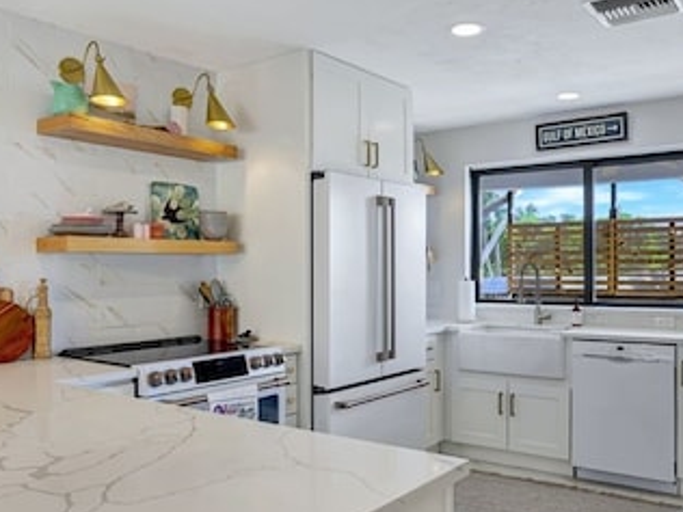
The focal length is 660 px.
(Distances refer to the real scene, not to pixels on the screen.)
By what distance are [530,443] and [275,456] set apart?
3156 millimetres

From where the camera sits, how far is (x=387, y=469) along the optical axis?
1.25 meters

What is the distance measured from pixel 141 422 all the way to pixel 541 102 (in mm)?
3551

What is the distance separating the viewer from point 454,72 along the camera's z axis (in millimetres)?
3708

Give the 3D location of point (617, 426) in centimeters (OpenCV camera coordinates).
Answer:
(164, 101, 375)

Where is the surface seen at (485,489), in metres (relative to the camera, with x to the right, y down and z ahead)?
(0.87, 1.40, 3.85)

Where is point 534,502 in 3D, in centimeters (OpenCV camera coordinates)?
(110, 140, 361)

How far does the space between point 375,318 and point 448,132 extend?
2.19 m

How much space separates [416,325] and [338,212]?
0.94 meters

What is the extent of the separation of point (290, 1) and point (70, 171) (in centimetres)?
132

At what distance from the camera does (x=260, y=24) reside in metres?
3.09

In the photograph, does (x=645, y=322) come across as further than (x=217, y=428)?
Yes

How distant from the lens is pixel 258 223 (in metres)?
3.65

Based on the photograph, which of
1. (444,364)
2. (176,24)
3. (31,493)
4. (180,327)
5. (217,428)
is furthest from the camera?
(444,364)

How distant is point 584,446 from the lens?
386 cm

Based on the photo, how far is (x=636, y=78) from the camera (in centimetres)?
377

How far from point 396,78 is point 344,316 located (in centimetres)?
146

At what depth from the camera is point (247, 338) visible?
359 centimetres

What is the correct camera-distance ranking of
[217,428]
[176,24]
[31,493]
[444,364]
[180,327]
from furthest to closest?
[444,364] → [180,327] → [176,24] → [217,428] → [31,493]

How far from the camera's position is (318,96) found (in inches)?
136

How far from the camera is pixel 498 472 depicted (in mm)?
4195

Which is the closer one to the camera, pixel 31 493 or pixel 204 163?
pixel 31 493

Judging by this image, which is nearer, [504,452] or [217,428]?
[217,428]
